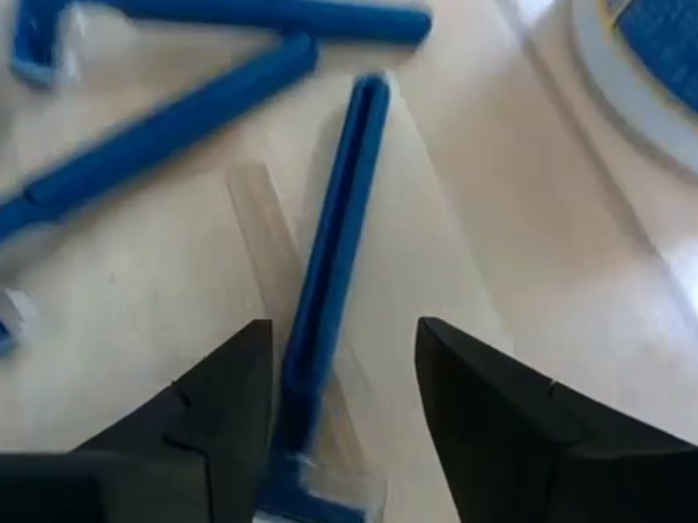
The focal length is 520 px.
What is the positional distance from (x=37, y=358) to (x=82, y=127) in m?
0.060

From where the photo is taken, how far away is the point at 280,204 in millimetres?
133

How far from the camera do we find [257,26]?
0.143 metres

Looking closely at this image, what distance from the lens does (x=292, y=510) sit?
0.105 metres

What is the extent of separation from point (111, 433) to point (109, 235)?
0.074 meters

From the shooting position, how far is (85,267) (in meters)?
0.118

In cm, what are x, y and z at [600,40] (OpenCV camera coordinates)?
(7.1, -6.3, 15.4)

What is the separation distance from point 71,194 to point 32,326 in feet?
0.102

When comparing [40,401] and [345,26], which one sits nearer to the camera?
[40,401]

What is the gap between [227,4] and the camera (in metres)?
0.137

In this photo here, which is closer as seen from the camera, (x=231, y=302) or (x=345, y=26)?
(x=231, y=302)

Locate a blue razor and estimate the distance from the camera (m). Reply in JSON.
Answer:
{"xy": [332, 278], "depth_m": 0.122}

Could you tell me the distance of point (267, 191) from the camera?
5.27 inches

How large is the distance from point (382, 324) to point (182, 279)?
0.162ft

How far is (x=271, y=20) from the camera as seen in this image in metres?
0.142

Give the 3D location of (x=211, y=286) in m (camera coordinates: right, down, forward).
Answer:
(-0.033, 0.006, 0.123)

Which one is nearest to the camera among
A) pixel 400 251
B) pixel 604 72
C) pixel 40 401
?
pixel 40 401

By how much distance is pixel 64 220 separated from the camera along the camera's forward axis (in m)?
0.121
